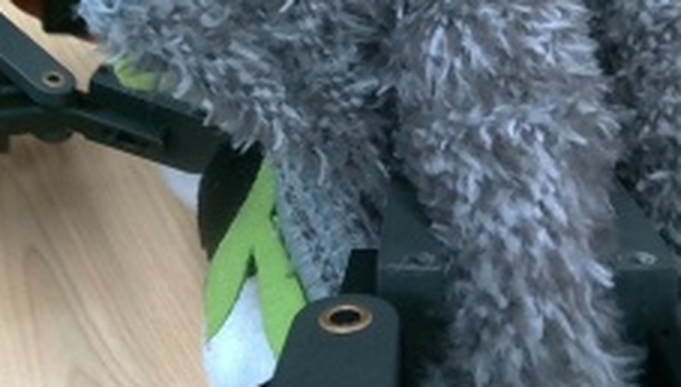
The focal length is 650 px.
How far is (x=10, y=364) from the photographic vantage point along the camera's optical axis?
0.828ft

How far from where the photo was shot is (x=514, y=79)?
81 millimetres

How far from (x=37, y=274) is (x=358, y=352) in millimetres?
233

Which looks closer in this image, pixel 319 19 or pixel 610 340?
pixel 610 340

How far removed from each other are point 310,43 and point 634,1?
0.05 meters

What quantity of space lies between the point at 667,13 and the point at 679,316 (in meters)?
0.05

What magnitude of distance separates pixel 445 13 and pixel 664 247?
41mm

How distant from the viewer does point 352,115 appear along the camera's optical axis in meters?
0.10

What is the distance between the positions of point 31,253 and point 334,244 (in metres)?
0.21

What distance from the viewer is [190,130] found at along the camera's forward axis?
0.610 feet

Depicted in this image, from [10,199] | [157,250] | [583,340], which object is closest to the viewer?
[583,340]

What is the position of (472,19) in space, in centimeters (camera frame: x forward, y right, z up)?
(8.4, 1.7, 2.3)

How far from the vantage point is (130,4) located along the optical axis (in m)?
0.10

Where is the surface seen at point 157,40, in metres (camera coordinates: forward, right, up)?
(0.099, -0.026, 0.022)

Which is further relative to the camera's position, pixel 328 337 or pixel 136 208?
pixel 136 208

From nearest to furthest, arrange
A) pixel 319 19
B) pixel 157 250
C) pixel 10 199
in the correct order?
pixel 319 19 → pixel 157 250 → pixel 10 199

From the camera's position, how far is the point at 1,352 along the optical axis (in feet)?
0.84

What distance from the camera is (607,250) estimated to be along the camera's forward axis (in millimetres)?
75

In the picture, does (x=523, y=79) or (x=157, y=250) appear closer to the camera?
(x=523, y=79)

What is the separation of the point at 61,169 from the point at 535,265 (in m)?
0.26

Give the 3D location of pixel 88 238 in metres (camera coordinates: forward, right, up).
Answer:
(0.271, -0.095, -0.017)

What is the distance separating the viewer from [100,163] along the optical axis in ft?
0.95

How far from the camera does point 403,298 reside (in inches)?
3.09
